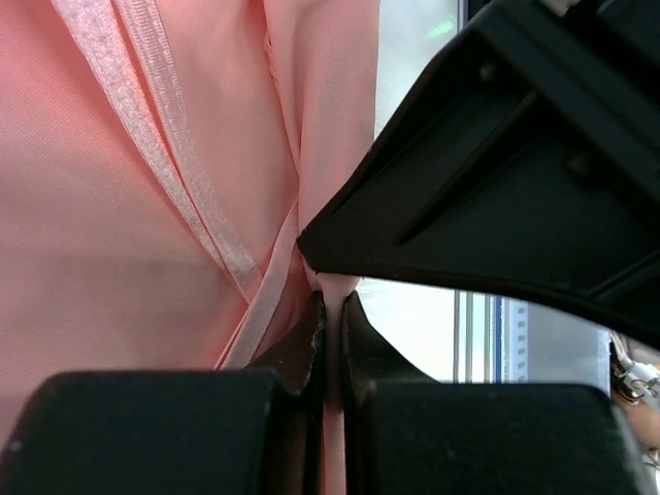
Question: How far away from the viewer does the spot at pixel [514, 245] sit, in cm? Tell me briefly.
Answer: 8.9 cm from the camera.

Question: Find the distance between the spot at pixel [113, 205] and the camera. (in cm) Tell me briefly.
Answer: Approximately 10.6 cm.

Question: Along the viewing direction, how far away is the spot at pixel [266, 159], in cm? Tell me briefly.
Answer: 14.3 cm, roughly.

